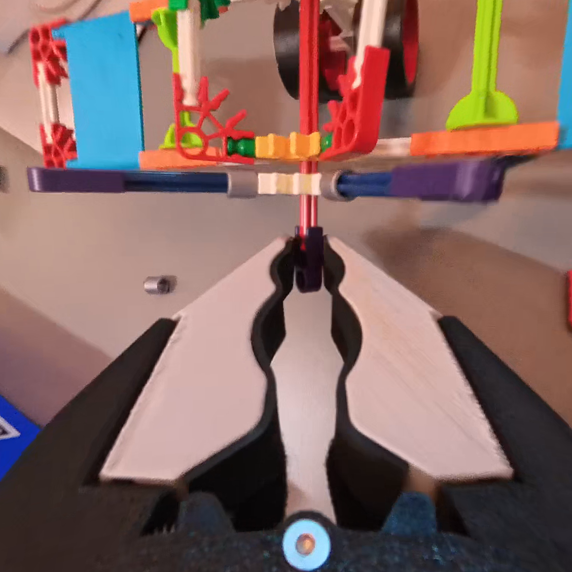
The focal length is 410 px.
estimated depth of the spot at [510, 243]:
16 cm
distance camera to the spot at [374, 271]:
11 cm
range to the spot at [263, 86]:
22 cm
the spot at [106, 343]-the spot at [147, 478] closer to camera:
the spot at [147, 478]
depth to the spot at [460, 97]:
17 cm
